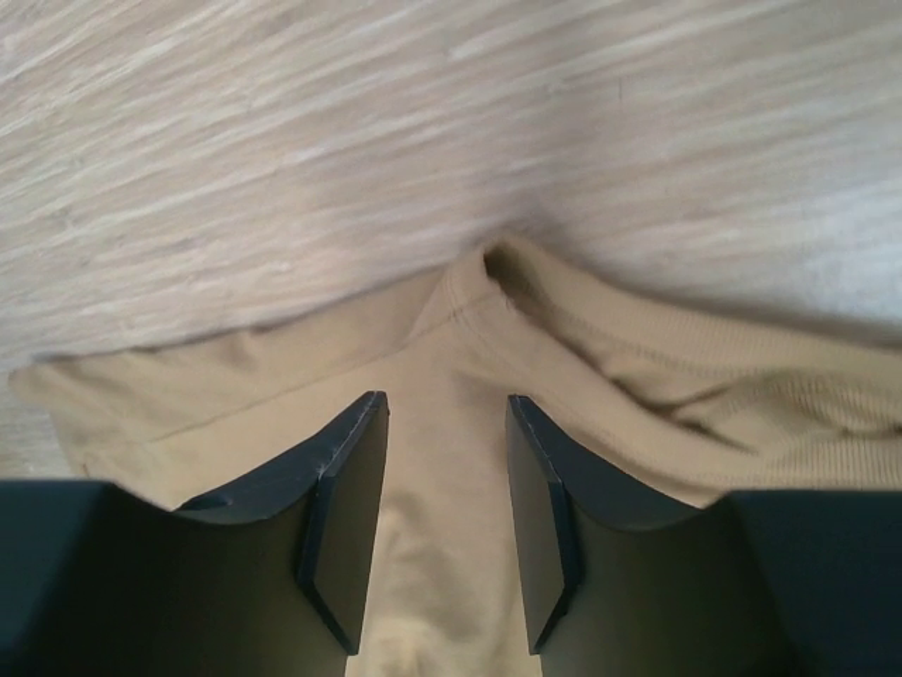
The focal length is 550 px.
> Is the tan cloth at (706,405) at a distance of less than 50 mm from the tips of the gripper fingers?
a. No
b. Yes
a.
